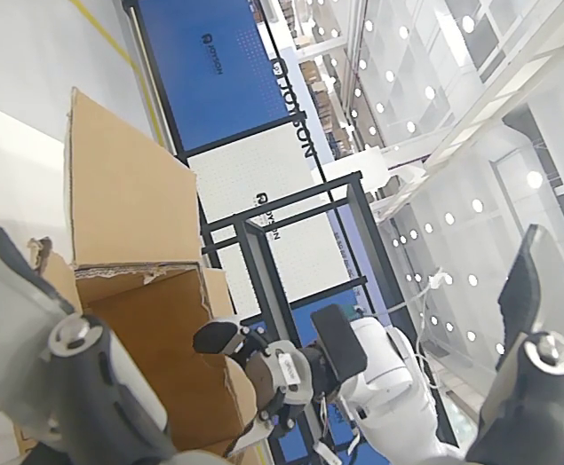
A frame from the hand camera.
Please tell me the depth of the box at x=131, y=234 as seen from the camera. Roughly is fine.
The camera is 0.4 metres from the box at x=131, y=234.

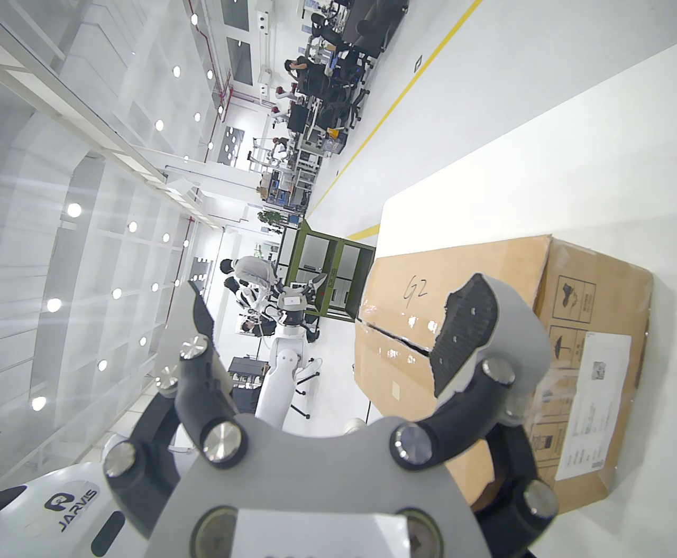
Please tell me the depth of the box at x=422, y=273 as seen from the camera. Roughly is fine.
The camera is 0.3 metres from the box at x=422, y=273.

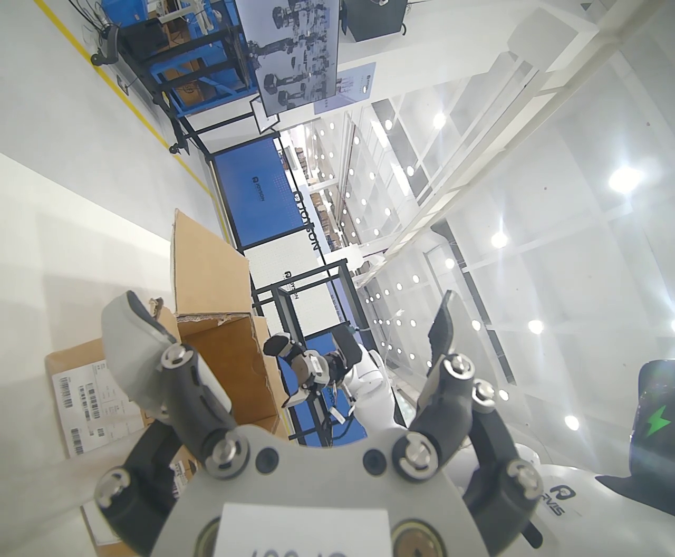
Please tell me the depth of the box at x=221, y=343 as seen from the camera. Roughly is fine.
The camera is 0.6 metres from the box at x=221, y=343.

